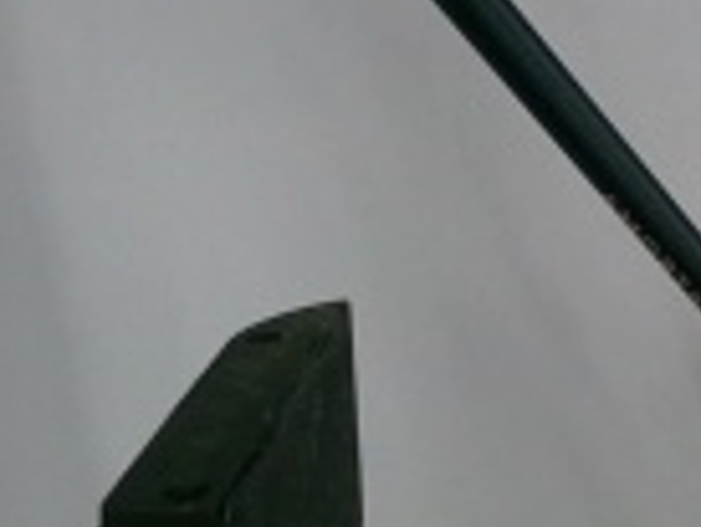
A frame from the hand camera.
which farther pixel 452,63 or pixel 330,401	Pixel 452,63
pixel 33,202 observed depth	24 centimetres
pixel 120,227 camera depth	24 centimetres
3D dist pixel 120,227 to pixel 196,69	5 centimetres
